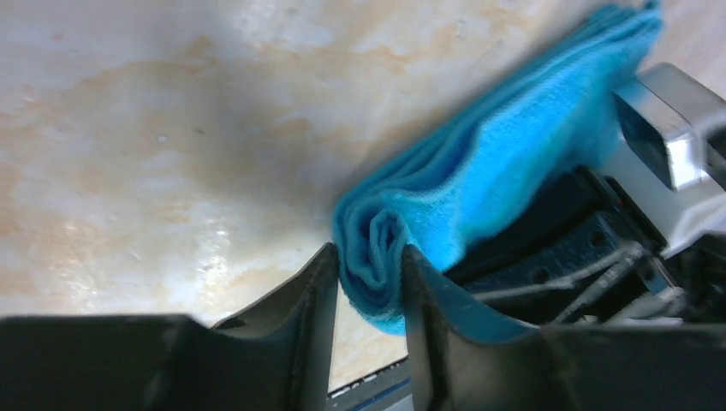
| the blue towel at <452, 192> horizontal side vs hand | Right |
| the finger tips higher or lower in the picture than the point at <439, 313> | Higher |
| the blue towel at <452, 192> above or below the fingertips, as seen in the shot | Above |
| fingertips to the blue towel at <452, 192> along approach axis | 0.8 in |
